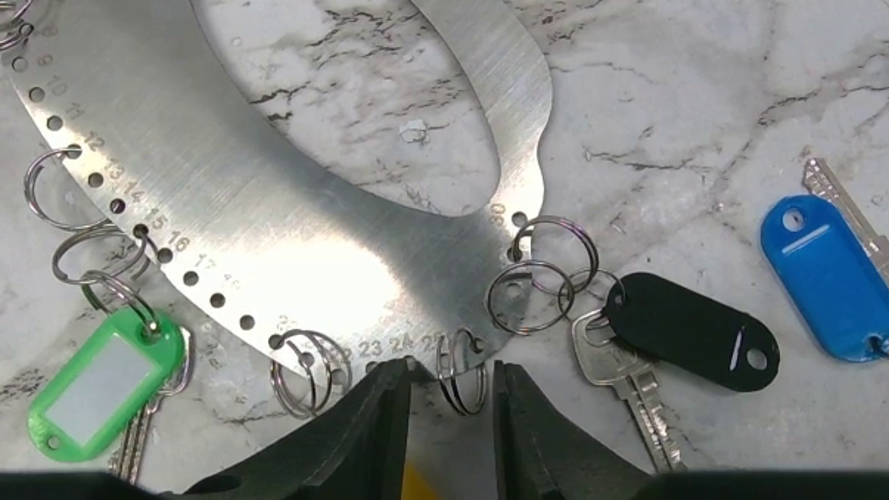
1. teleop check: sideways distance from claw to the green-tagged key at (126, 362), in millimetres? A rough figure will do. Reply in plain English.
Estimate: 89 millimetres left.
2. pointing line of jaws within 30 millimetres of the black-tagged key at (664, 319)
No.
3. Is the gripper to the left of the blue-tagged key at (846, 304) in the image?
Yes.
4. what depth is the bare metal key at (608, 363) at
Give it in millimetres. A rough figure will do. Reply in plain English.
Approximately 158 millimetres.
